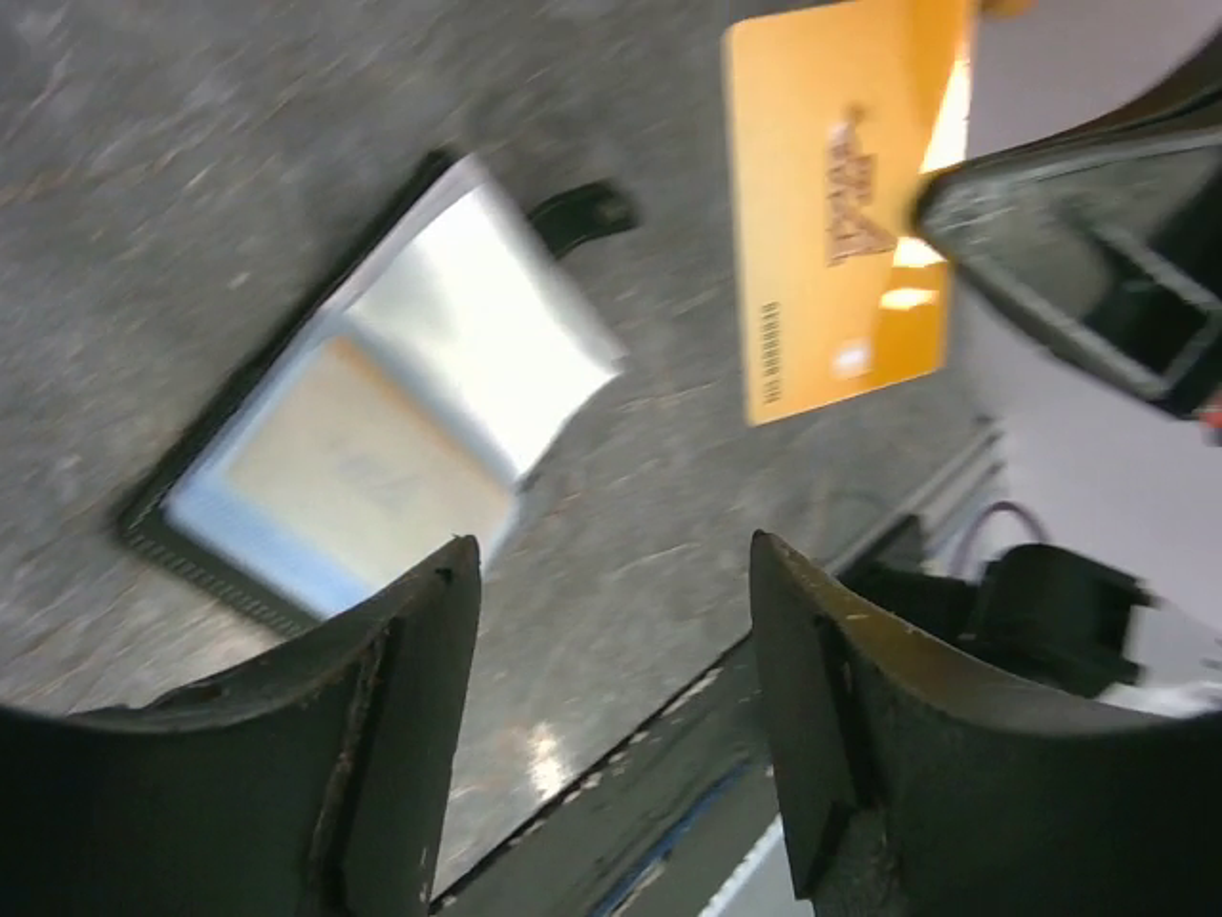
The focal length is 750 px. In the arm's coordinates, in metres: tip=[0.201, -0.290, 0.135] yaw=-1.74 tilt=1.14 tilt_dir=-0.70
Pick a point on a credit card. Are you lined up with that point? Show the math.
Credit card: at (831, 193)
Going straight down, the gripper lands at: (335, 535)
Offset right in the picture ≈ 0.037 m
Offset up in the picture ≈ 0.077 m
Picture right, in the arm's axes = (cos(yaw), sin(yaw)) = (cos(-1.74), sin(-1.74)) = (-0.168, -0.986)
Picture up, in the arm's axes = (-sin(yaw), cos(yaw)) = (0.986, -0.168)
Move = offset right × picture right + offset up × picture up = 0.037 × (-0.168, -0.986) + 0.077 × (0.986, -0.168) = (0.070, -0.049) m
Goal = tip + move = (0.201, -0.290) + (0.070, -0.049) = (0.271, -0.339) m
Length of the move = √(0.070² + (-0.049)²) = 0.085 m
Lined up (within 0.02 m)? 0.085 ≥ 0.02, so no
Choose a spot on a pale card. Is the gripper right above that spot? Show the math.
Pale card: at (354, 459)
Going straight down, the gripper lands at: (335, 535)
Offset right in the picture ≈ 0.005 m
Offset up in the picture ≈ 0.022 m
Picture right, in the arm's axes = (cos(yaw), sin(yaw)) = (cos(-1.74), sin(-1.74)) = (-0.168, -0.986)
Picture up, in the arm's axes = (-sin(yaw), cos(yaw)) = (0.986, -0.168)
Move = offset right × picture right + offset up × picture up = 0.005 × (-0.168, -0.986) + 0.022 × (0.986, -0.168) = (0.021, -0.009) m
Goal = tip + move = (0.201, -0.290) + (0.021, -0.009) = (0.222, -0.299) m
Length of the move = √(0.021² + (-0.009)²) = 0.023 m
Lined up (within 0.02 m)? 0.023 ≥ 0.02, so no
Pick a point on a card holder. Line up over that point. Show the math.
Card holder: at (390, 430)
Going straight down, the gripper lands at: (335, 535)
Offset right in the picture ≈ 0.018 m
Offset up in the picture ≈ 0.032 m
Picture right, in the arm's axes = (cos(yaw), sin(yaw)) = (cos(-1.74), sin(-1.74)) = (-0.168, -0.986)
Picture up, in the arm's axes = (-sin(yaw), cos(yaw)) = (0.986, -0.168)
Move = offset right × picture right + offset up × picture up = 0.018 × (-0.168, -0.986) + 0.032 × (0.986, -0.168) = (0.029, -0.023) m
Goal = tip + move = (0.201, -0.290) + (0.029, -0.023) = (0.230, -0.313) m
Length of the move = √(0.029² + (-0.023)²) = 0.037 m
Lined up before the move (within 0.02 m)? 0.037 ≥ 0.02, so no
